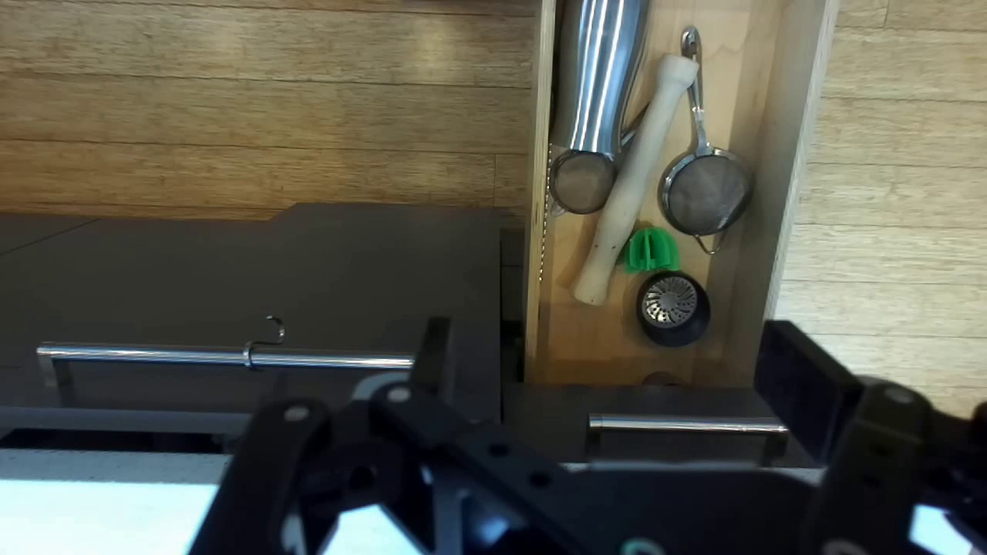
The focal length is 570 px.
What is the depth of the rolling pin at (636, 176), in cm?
59.6
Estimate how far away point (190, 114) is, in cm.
122.4
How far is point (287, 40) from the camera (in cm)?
117.2
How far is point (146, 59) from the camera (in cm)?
118.9
